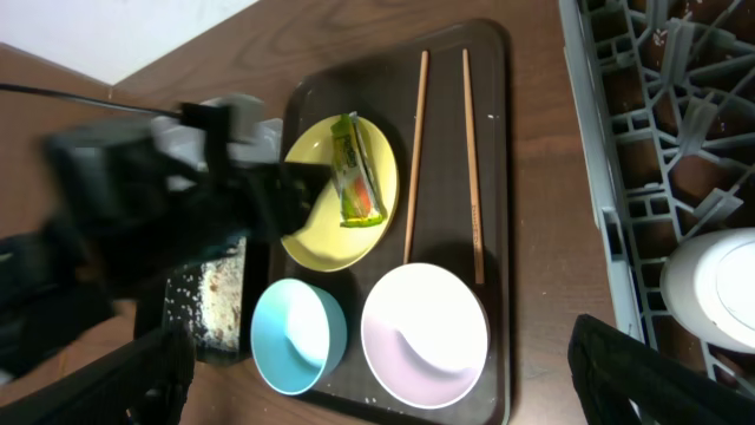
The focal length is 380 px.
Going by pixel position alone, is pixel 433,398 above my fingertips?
no

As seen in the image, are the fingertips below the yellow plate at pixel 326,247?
yes

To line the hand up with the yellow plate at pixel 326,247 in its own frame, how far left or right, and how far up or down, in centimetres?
5.9 left; 15.8 down

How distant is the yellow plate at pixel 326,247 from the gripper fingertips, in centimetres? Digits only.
36.6

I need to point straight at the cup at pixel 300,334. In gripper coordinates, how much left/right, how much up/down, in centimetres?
9.0 left; 25.2 down

